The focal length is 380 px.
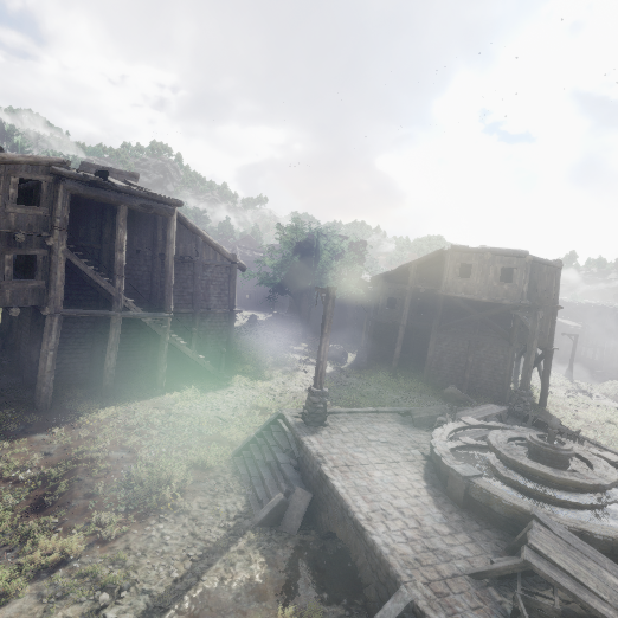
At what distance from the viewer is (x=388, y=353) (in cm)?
3196

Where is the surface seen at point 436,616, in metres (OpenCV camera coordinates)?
(2.01, 4.84, 5.95)

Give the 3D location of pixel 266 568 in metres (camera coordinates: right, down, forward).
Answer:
(-0.93, 5.85, 8.60)

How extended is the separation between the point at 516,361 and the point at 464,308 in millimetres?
12902

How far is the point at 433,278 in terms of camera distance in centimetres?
3283

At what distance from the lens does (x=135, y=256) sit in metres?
19.5

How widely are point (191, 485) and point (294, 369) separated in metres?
13.5

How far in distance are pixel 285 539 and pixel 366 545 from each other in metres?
2.75

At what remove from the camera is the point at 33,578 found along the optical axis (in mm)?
7766

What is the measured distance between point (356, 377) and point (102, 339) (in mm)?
15422

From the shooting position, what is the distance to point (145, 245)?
1978cm

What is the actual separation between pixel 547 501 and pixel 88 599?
1012 centimetres

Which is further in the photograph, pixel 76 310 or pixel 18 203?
pixel 18 203

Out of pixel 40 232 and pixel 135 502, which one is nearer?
pixel 135 502

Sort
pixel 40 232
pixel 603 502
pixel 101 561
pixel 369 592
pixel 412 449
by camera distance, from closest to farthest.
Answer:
pixel 369 592 < pixel 101 561 < pixel 603 502 < pixel 412 449 < pixel 40 232

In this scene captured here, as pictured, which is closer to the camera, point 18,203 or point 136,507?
point 136,507

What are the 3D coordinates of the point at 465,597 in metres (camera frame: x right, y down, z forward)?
(2.72, 4.99, 6.51)

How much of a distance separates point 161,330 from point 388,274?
57.9 feet

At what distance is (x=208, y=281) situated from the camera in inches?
888

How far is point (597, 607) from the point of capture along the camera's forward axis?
5.99 metres

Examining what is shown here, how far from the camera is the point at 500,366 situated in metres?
24.7

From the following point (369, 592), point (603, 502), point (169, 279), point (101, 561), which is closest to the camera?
point (369, 592)

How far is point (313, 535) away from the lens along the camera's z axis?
9844 millimetres
